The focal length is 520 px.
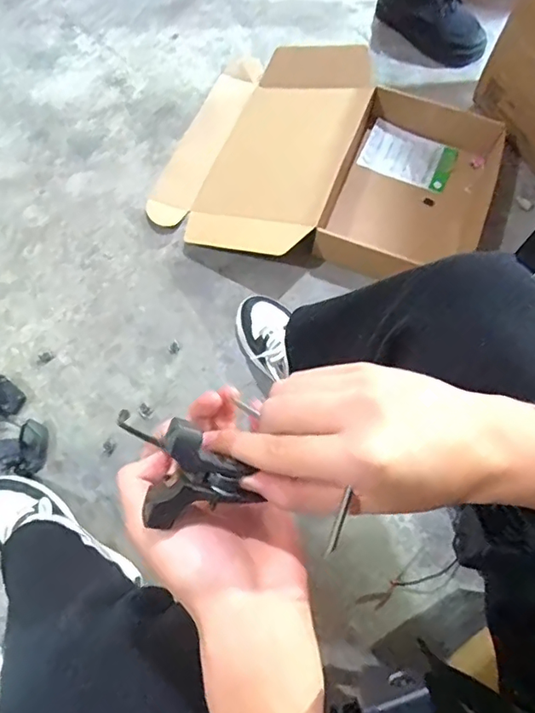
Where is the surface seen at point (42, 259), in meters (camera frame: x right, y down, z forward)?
(-0.411, -0.177, 0.951)

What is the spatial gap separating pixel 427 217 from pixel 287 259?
0.978 ft

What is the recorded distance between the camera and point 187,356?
2.916 feet

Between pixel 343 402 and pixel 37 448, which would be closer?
pixel 343 402

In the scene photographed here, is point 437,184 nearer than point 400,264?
No

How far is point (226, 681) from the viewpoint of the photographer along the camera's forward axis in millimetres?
229

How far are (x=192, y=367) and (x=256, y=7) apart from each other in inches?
34.87

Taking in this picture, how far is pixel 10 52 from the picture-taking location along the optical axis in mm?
1123

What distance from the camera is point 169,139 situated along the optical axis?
3.468ft

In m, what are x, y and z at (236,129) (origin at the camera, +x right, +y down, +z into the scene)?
(-0.063, -0.458, 1.050)

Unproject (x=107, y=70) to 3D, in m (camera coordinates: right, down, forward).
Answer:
(-0.347, -0.622, 1.130)

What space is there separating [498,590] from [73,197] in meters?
0.95

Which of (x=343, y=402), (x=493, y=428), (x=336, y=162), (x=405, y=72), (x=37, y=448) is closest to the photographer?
(x=343, y=402)

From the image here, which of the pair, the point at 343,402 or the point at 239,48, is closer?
the point at 343,402

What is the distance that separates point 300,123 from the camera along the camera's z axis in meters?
1.01

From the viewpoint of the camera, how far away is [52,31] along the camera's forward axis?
1144mm

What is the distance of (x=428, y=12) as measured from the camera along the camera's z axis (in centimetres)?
115.0

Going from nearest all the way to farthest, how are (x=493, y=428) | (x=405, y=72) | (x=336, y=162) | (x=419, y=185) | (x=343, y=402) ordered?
(x=343, y=402)
(x=493, y=428)
(x=336, y=162)
(x=419, y=185)
(x=405, y=72)

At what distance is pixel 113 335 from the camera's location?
904 mm

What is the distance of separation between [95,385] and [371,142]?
28.95 inches

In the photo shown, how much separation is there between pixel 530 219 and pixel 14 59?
113.7 centimetres

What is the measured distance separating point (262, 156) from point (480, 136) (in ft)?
1.41

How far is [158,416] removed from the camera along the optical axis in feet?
2.75
